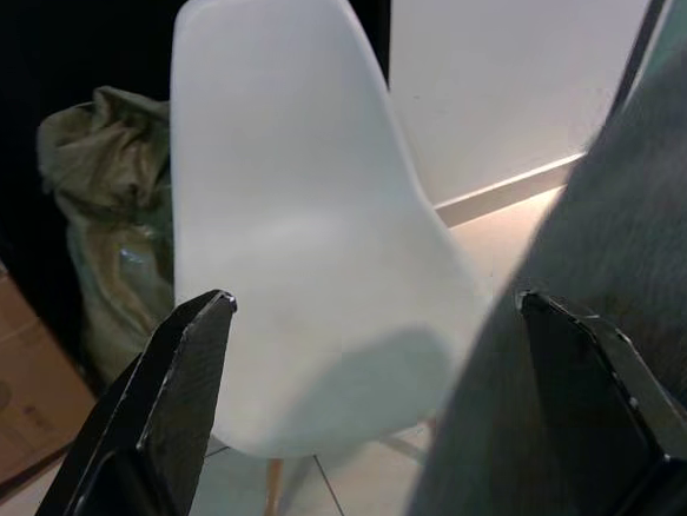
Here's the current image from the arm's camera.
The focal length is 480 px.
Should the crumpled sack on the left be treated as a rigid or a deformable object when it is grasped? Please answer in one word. Deformable
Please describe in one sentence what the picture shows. The picture shows a white chair standing on a tiled floor, with a crumpled greenish-brown sack and a brown box to its left, a blurred dark grey surface to its right, and two black gripper fingers in the foreground.
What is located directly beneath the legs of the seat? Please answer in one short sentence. A tiled floor is beneath the legs of the seat.
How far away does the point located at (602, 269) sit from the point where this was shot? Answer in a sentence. It's about 0.109 metres away.
